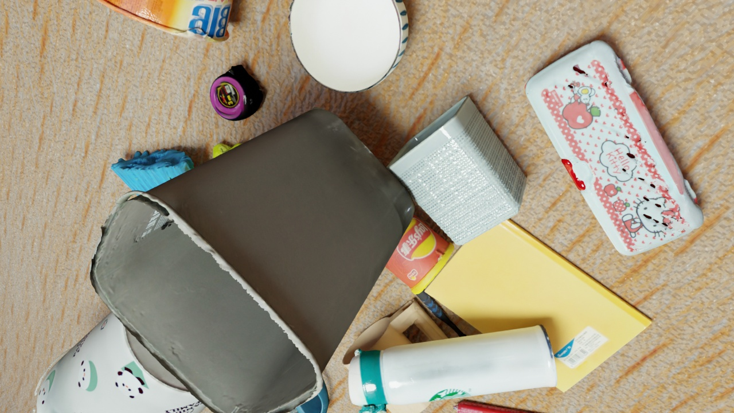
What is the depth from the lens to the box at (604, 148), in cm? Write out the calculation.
Opposite edges: (562, 57), (665, 244)
True span across the view ≈ 19.6 cm
Span in the image = √((665 − 562)² + (244 − 57)²) = 213 px
Focal length ≈ 530 px
Distance = focal length × true span ÷ span in the image = 530 × 19.6 ÷ 213 = 48.8 cm
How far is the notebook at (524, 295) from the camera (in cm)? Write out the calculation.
Opposite edges: (458, 248), (608, 357)
True span across the view ≈ 21.3 cm
Span in the image = √((608 − 458)² + (357 − 248)²) = 185 px
Distance = focal length × true span ÷ span in the image = 530 × 21.3 ÷ 185 = 61.0 cm
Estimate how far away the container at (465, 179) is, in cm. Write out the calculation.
Opposite edges: (425, 127), (499, 224)
True span across the view ≈ 12.2 cm
Span in the image = √((499 − 425)² + (224 − 127)²) = 122 px
Distance = focal length × true span ÷ span in the image = 530 × 12.2 ÷ 122 = 53.0 cm
